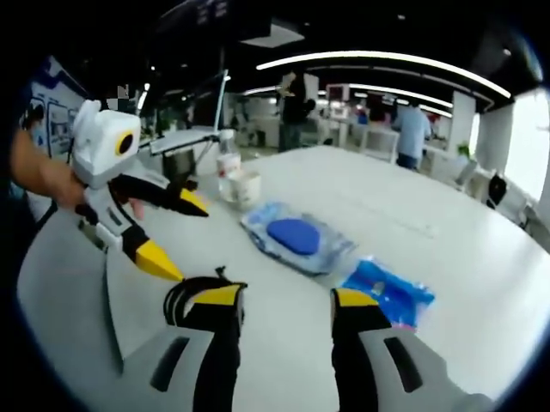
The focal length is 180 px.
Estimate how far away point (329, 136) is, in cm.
306.9
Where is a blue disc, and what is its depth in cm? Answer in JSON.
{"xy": [296, 235], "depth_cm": 32.3}
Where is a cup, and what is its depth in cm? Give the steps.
Location: (245, 182)
Edges: (231, 192), (259, 185)
Span in pixels = √((259 - 231)² + (192 - 185)²) = 29 px
Actual span ≈ 6.4 cm
Depth = focal length · actual span / span in pixels = 180 · 6.4 / 29 = 39.7 cm
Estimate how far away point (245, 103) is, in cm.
448.9
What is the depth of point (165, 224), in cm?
35.9
